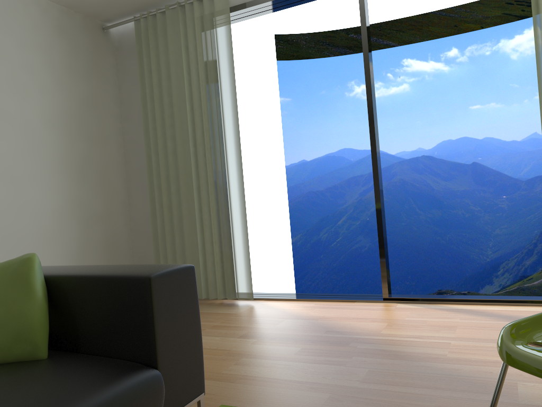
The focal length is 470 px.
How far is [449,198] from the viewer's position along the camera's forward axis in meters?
9.09

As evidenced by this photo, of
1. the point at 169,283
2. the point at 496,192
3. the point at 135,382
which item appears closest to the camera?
the point at 135,382

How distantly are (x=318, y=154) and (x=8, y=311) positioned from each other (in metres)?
8.51

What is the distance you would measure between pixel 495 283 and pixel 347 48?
5425 millimetres

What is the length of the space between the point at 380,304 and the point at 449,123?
21.6 feet

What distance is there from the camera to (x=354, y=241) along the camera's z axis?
9669 mm

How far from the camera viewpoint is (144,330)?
149 cm

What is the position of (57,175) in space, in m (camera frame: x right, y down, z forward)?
(-1.76, -0.23, 3.86)

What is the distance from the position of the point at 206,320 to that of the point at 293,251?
6.32 m

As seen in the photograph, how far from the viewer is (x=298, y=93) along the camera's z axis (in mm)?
9691

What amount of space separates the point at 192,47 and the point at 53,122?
1314 mm

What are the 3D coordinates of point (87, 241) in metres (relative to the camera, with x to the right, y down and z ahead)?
(-1.60, 0.33, 4.08)

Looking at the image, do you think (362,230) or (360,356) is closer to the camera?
(360,356)

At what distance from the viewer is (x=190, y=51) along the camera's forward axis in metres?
4.00

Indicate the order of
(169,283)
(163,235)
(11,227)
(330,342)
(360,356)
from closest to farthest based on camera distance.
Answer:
1. (169,283)
2. (360,356)
3. (330,342)
4. (11,227)
5. (163,235)

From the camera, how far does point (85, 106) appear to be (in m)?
4.18

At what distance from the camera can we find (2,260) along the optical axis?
3.39 metres

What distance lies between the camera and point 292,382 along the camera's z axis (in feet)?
6.91

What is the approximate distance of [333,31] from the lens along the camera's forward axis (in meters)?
9.66

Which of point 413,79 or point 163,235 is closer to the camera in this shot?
point 163,235

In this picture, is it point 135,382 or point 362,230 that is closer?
point 135,382

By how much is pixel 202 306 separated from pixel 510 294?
699 cm

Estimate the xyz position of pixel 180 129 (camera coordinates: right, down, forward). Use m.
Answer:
(-0.79, -0.64, 4.09)
